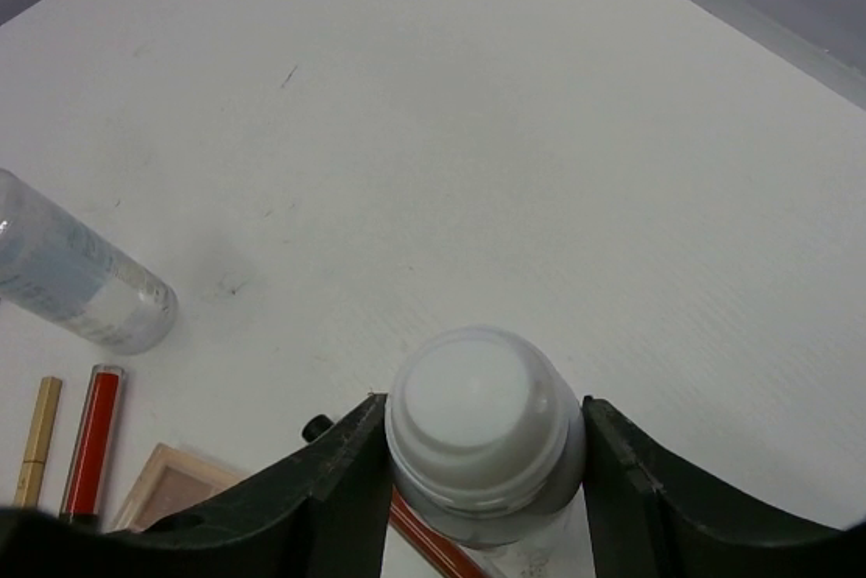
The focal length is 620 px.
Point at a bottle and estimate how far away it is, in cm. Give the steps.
Position in the image: (58, 270)
Edges: (38, 314), (93, 232)
Span in the image = sqrt((93 - 38)^2 + (314 - 232)^2) = 99 px
Real span ≈ 3.8 cm
Distance from the camera = focal length * real span / span in the image = 620 * 3.8 / 99 = 23.8 cm
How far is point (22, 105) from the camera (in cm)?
36.5
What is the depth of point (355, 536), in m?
0.101
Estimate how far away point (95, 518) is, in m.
0.254
